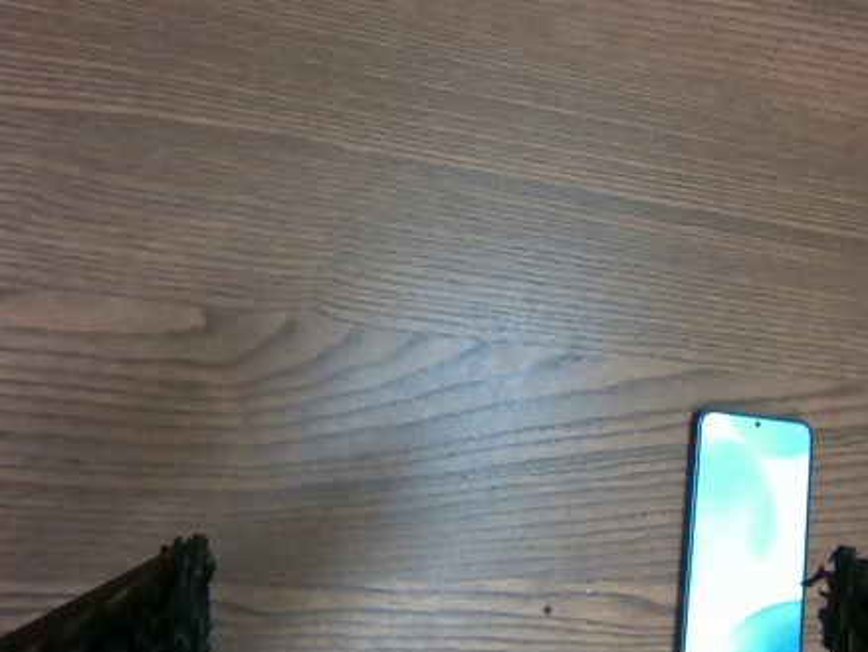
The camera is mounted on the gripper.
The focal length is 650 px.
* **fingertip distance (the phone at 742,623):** 30.1 centimetres.
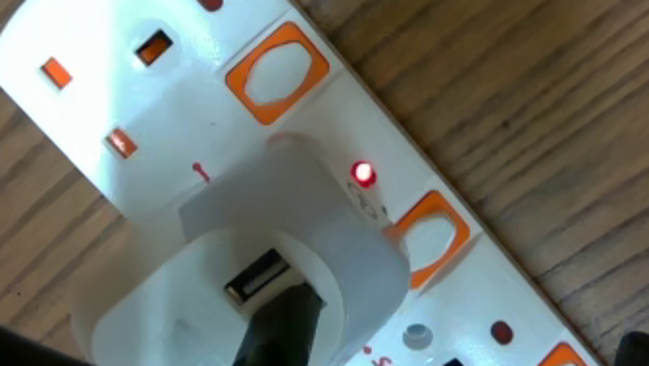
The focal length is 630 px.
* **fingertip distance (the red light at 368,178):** 6.1 centimetres.
